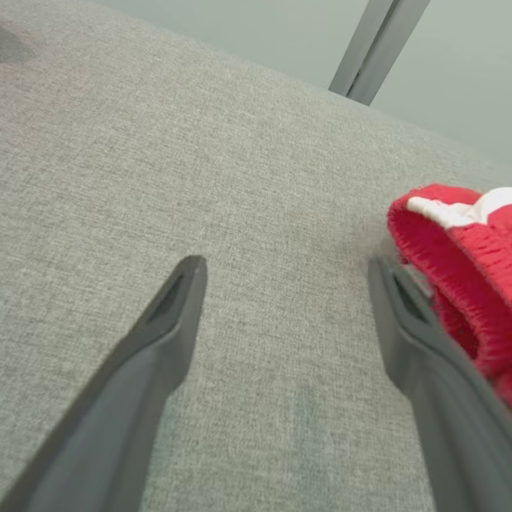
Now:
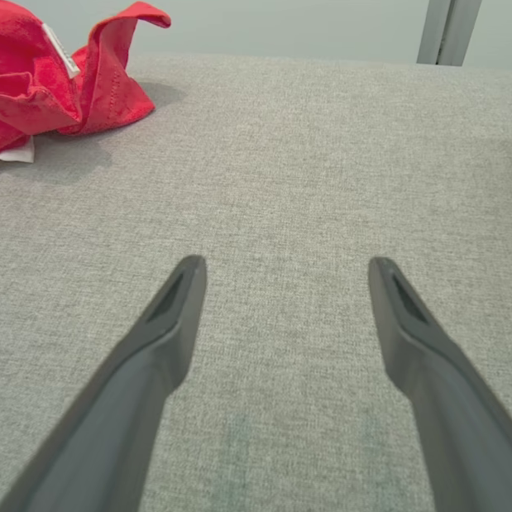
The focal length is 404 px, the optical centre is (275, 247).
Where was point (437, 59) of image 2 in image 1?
[353, 85]
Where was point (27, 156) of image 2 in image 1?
out of view
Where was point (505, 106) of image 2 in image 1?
[419, 178]
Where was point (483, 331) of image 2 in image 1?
out of view
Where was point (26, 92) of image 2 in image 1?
out of view
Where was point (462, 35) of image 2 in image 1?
[381, 69]
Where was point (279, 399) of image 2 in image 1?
out of view
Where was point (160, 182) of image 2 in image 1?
out of view
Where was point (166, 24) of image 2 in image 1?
out of view
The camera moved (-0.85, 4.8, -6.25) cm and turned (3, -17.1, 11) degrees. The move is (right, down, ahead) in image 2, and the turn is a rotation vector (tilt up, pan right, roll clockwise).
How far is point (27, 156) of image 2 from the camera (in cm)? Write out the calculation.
Same point in image 1: out of view, so can't triangulate
Estimated depth ≈ 25.3 cm
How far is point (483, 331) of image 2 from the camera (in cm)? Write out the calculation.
Same point in image 1: out of view, so can't triangulate
Estimated depth ≈ 16.7 cm
